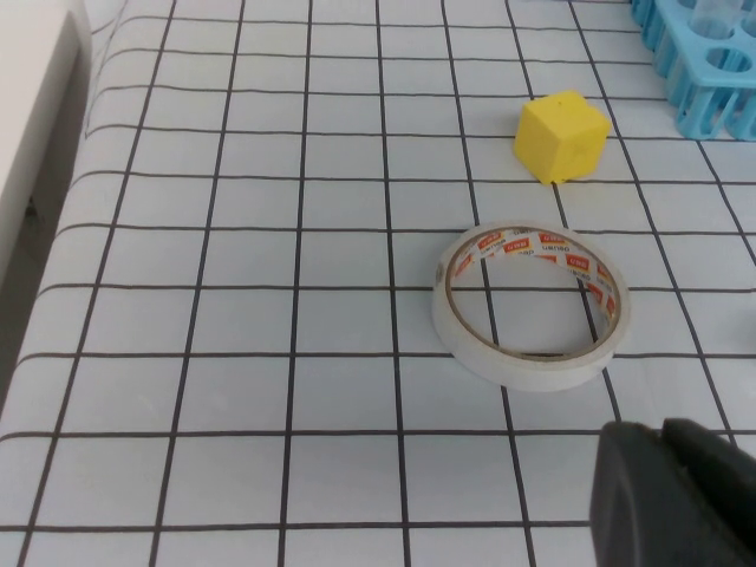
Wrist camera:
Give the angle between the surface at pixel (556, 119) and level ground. About 2 degrees
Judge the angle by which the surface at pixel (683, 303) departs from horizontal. About 0 degrees
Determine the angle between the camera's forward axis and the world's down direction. About 41 degrees
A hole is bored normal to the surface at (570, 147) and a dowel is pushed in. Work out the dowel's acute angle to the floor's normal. About 89 degrees
